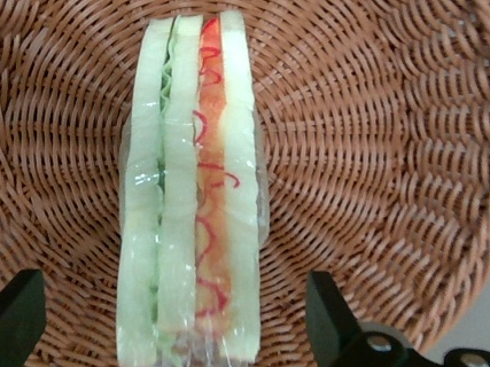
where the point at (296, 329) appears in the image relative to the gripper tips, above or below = below
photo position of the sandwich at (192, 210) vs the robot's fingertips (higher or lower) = higher
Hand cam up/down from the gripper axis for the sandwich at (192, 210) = up
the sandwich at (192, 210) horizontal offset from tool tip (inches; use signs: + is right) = 0.2
